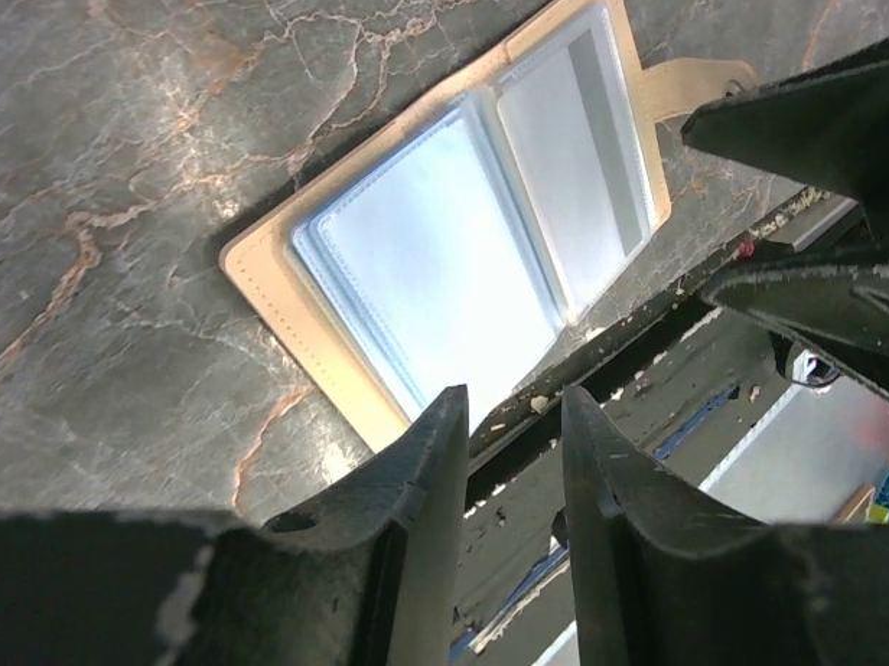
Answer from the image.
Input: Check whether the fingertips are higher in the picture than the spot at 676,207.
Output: no
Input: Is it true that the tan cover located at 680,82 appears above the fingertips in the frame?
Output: yes
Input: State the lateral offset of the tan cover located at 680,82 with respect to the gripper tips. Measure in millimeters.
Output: 67 to the right
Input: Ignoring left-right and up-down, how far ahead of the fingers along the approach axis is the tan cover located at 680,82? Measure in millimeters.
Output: 156
